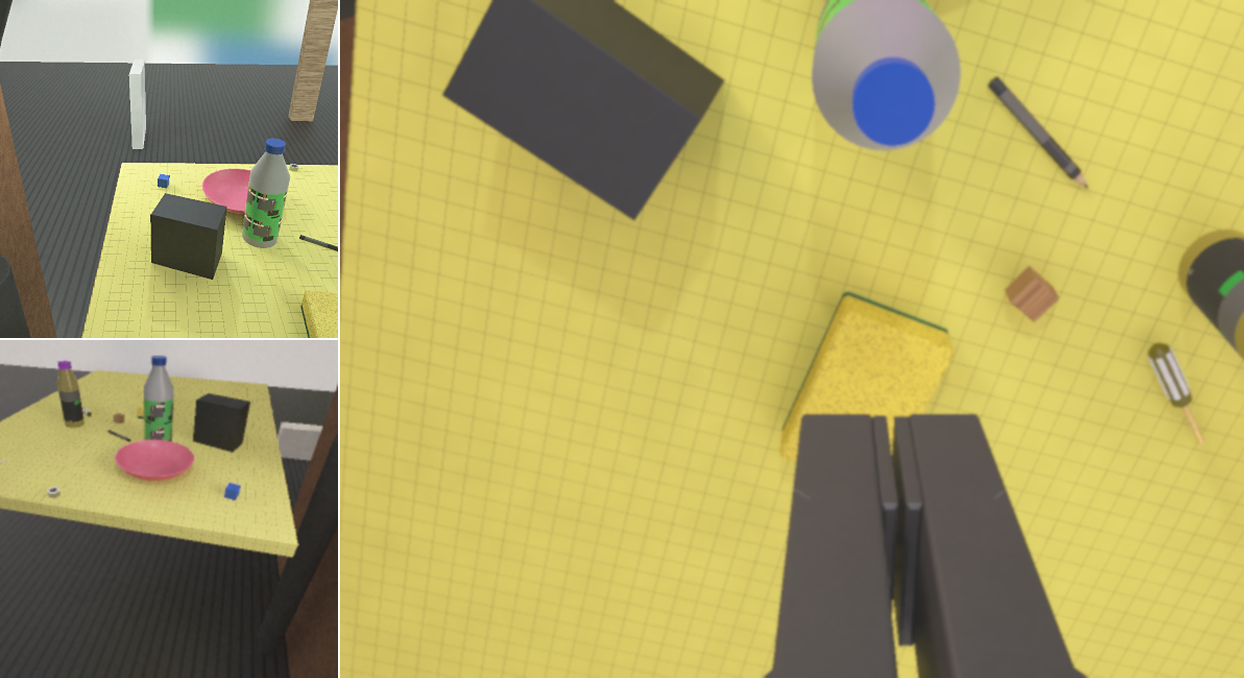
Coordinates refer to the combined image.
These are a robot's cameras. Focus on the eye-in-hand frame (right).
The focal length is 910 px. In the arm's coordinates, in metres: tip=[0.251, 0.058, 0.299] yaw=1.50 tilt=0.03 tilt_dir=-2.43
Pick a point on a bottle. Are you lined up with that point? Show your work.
Bottle: at (889, 74)
Where the gripper would land: (855, 118)
Error right in the image ≈ 0.012 m
Error up in the image ≈ 0.016 m
Image right, in the arm's axes = (cos(yaw), sin(yaw)) = (cos(1.50), sin(1.50)) = (0.071, 0.997)
Image up, in the arm's axes = (-sin(yaw), cos(yaw)) = (-0.997, 0.071)
Move = error right × image right + error up × image up = 0.012 × (0.071, 0.997) + 0.016 × (-0.997, 0.071) = (-0.015, 0.013) m
New position = tip + move = (0.251, 0.058) + (-0.015, 0.013) = (0.236, 0.071) m
Length of the move = √((-0.015)² + 0.013²) = 0.01985 m
Lined up (within 0.02 m)? 0.01985 < 0.02, so yes
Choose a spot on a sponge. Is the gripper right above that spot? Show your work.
Sponge: at (870, 366)
Where the gripper would land: (855, 118)
Error right in the image ≈ 0.016 m
Error up in the image ≈ -0.184 m
Image right, in the arm's axes = (cos(yaw), sin(yaw)) = (cos(1.50), sin(1.50)) = (0.071, 0.997)
Image up, in the arm's axes = (-sin(yaw), cos(yaw)) = (-0.997, 0.071)
Move = error right × image right + error up × image up = 0.016 × (0.071, 0.997) + (-0.184) × (-0.997, 0.071) = (0.185, 0.003) m
New position = tip + move = (0.251, 0.058) + (0.185, 0.003) = (0.436, 0.061) m
Length of the move = √(0.185² + 0.003²) = 0.185 m
Lined up (within 0.02 m)? 0.185 ≥ 0.02, so no
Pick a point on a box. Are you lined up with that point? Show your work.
Box: at (585, 92)
Where the gripper would land: (855, 118)
Error right in the image ≈ -0.122 m
Error up in the image ≈ -0.009 m, after correcting for the viewing angle (in raw pixels, the point is above the landing spot)
Image right, in the arm's axes = (cos(yaw), sin(yaw)) = (cos(1.50), sin(1.50)) = (0.071, 0.997)
Image up, in the arm's axes = (-sin(yaw), cos(yaw)) = (-0.997, 0.071)
Move = error right × image right + error up × image up = -0.122 × (0.071, 0.997) + (-0.009) × (-0.997, 0.071) = (0.000, -0.122) m
New position = tip + move = (0.251, 0.058) + (0.000, -0.122) = (0.251, -0.064) m
Length of the move = √(0.000² + (-0.122)²) = 0.122 m
Lined up (within 0.02 m)? 0.122 ≥ 0.02, so no
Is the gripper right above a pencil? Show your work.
Pencil: at (1036, 130)
Where the gripper would land: (855, 118)
Error right in the image ≈ 0.106 m
Error up in the image ≈ -0.046 m
Image right, in the arm's axes = (cos(yaw), sin(yaw)) = (cos(1.50), sin(1.50)) = (0.071, 0.997)
Image up, in the arm's axes = (-sin(yaw), cos(yaw)) = (-0.997, 0.071)
Move = error right × image right + error up × image up = 0.106 × (0.071, 0.997) + (-0.046) × (-0.997, 0.071) = (0.053, 0.102) m
New position = tip + move = (0.251, 0.058) + (0.053, 0.102) = (0.304, 0.160) m
Length of the move = √(0.053² + 0.102²) = 0.115 m
Lined up (within 0.02 m)? 0.115 ≥ 0.02, so no
